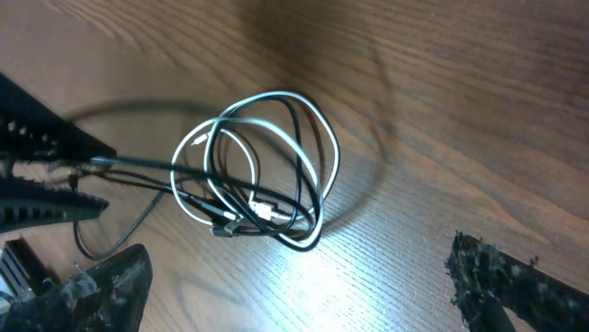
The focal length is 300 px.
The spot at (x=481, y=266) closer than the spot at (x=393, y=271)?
yep

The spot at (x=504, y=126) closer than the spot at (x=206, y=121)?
yep

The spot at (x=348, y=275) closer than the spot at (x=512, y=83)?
nope

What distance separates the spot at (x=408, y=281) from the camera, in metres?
0.226

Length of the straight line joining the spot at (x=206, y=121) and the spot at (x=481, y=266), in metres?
0.292

